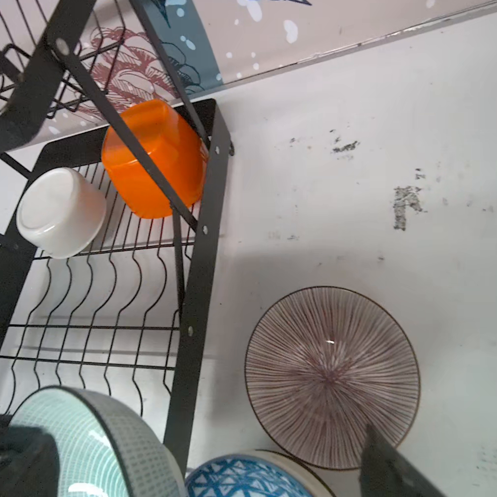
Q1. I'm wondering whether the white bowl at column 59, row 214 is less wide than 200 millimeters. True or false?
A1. true

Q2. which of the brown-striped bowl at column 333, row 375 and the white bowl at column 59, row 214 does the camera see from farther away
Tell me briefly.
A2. The white bowl, I'd say.

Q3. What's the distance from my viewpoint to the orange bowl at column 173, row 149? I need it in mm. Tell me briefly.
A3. That's 344 millimeters.

